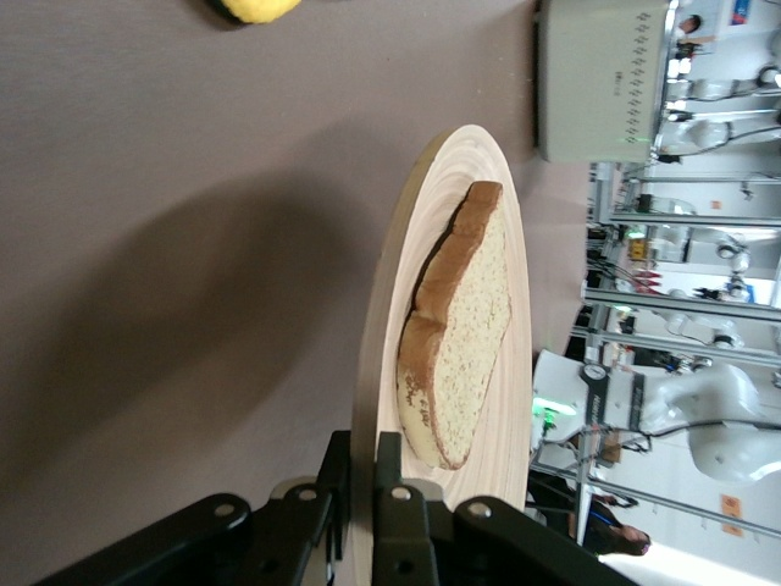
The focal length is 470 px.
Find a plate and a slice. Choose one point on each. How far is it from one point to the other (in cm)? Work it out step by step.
Plate: pixel (382, 365), depth ≈ 14.8 cm
Slice: pixel (459, 329), depth ≈ 20.7 cm
Difference in the image plane ≈ 3.3 cm
Depth difference = 20.7 − 14.8 = 5.9 cm
Straight-line distance = √(difference in the image plane² + depth difference²) = √(3.3² + 5.9²) = 6.8 cm
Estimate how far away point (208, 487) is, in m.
0.25
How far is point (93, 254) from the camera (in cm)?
18.4
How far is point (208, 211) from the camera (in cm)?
22.9
